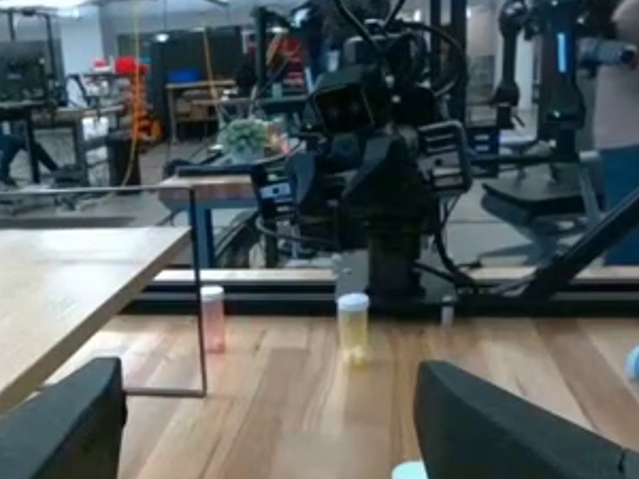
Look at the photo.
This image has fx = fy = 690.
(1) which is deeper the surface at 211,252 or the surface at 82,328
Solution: The surface at 211,252
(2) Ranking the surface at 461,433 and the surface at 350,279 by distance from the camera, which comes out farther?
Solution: The surface at 350,279
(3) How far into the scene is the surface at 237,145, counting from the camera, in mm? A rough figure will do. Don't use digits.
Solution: Two thousand fifty-five millimetres
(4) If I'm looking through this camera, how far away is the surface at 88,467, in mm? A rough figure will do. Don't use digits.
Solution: Seventy-eight millimetres
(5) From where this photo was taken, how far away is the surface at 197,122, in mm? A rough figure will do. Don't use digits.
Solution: Four thousand one hundred ninety-five millimetres
